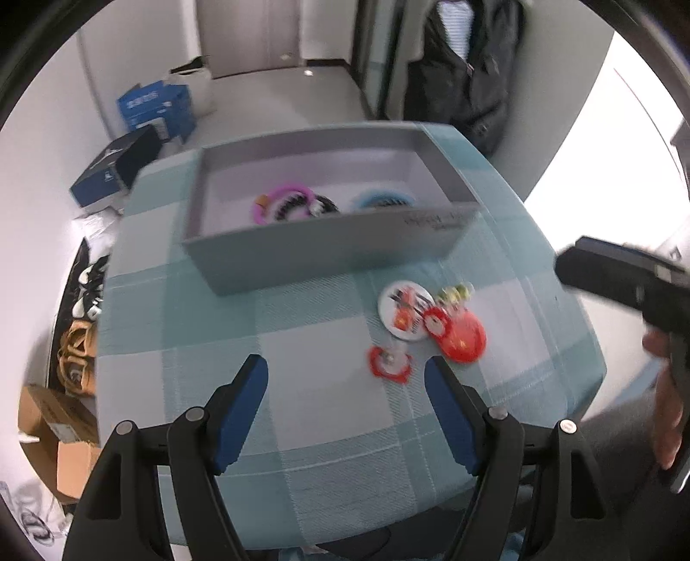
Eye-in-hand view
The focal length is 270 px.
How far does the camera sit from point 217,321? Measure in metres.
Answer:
0.163 metres
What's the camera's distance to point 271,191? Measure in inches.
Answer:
8.3 inches
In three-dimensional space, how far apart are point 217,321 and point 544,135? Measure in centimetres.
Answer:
53.9 centimetres
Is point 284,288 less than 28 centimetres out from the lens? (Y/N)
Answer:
Y
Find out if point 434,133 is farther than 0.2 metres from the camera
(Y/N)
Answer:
Y
